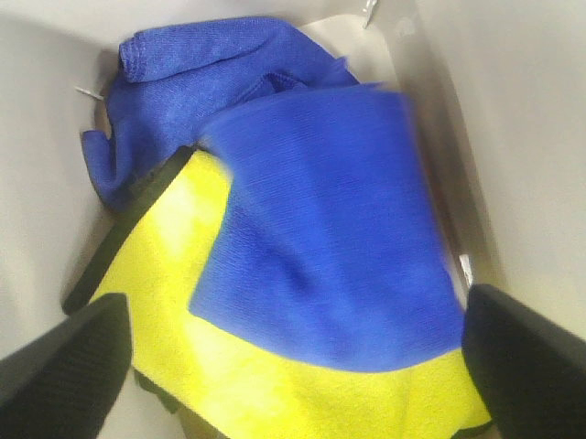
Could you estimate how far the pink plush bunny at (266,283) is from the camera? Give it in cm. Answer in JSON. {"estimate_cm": null}
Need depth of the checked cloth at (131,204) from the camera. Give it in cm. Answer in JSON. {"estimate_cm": null}
Report the depth value at the spot at pixel (72,411). Give it in cm. Answer in JSON. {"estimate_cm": 9.2}
